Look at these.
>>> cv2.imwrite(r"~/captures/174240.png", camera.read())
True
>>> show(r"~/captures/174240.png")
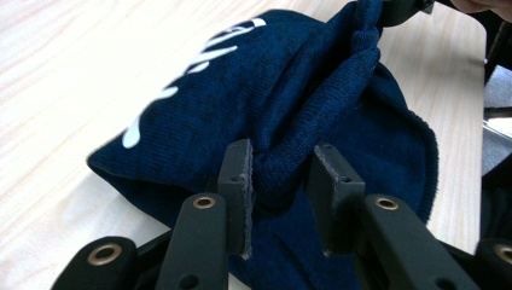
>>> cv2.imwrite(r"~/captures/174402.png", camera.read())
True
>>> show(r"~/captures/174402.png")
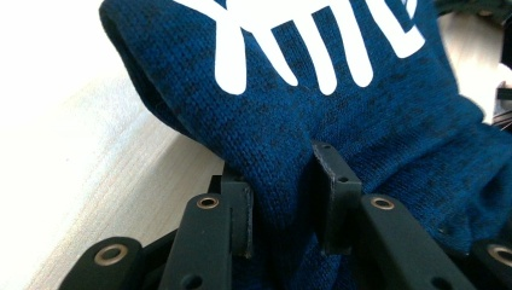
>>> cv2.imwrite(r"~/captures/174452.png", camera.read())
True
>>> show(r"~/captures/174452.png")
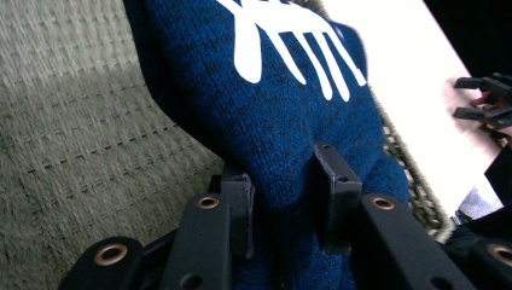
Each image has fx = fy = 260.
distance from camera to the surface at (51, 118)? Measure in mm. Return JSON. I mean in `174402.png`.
{"value_mm": 120}
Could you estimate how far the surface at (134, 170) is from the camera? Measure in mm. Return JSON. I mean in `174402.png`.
{"value_mm": 126}
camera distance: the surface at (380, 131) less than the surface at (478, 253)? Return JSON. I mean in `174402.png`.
{"value": false}
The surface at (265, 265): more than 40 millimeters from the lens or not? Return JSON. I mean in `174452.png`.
{"value": true}
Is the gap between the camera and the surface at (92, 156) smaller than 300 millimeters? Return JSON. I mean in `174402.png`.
{"value": true}
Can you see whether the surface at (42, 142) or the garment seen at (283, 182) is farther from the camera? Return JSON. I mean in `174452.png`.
{"value": "surface at (42, 142)"}
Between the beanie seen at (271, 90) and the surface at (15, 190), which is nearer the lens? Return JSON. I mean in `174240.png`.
{"value": "beanie seen at (271, 90)"}
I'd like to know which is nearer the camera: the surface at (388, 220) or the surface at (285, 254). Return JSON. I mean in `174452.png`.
{"value": "surface at (388, 220)"}
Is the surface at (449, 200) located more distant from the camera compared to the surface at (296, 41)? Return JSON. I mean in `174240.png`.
{"value": true}
